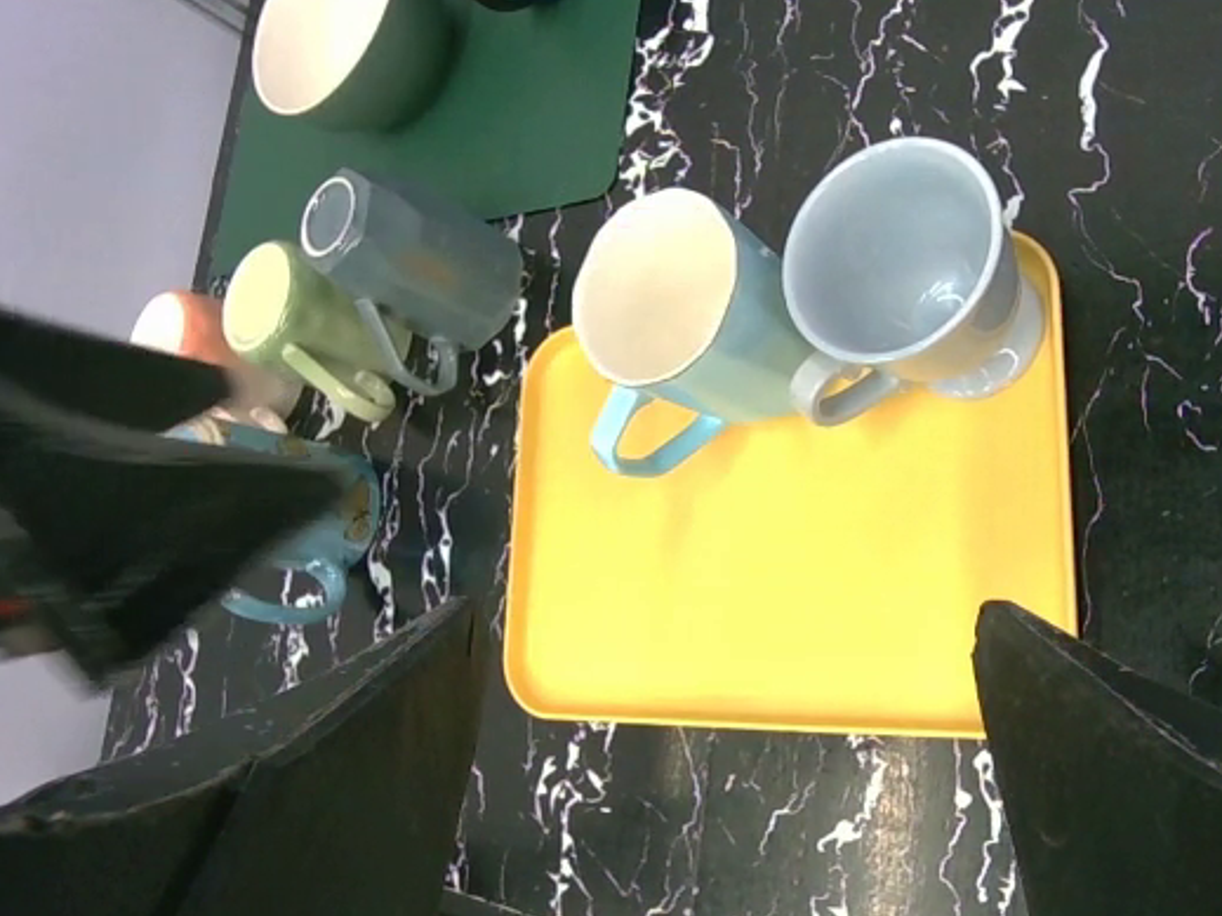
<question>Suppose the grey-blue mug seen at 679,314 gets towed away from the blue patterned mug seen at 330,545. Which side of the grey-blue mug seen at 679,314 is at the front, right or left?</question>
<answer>right</answer>
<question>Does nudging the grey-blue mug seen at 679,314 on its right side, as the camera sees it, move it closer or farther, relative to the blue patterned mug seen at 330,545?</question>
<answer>closer</answer>
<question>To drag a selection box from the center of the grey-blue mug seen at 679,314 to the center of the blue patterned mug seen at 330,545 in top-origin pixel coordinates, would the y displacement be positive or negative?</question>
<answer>positive</answer>
